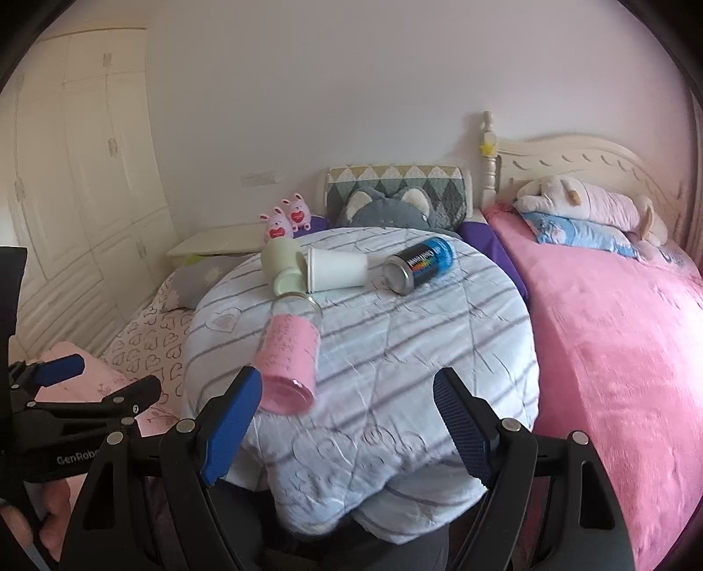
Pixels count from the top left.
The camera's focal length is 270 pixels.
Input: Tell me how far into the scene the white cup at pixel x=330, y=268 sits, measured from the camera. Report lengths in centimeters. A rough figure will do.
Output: 41 centimeters
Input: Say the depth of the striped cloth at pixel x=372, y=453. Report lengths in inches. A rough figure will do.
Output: 9 inches
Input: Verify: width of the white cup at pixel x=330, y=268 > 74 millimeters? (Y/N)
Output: N
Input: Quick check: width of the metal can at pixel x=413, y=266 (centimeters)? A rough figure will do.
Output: 6 centimeters
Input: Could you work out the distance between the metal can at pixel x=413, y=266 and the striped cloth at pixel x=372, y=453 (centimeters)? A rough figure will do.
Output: 25 centimeters
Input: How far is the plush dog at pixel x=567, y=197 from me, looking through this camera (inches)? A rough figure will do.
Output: 33 inches
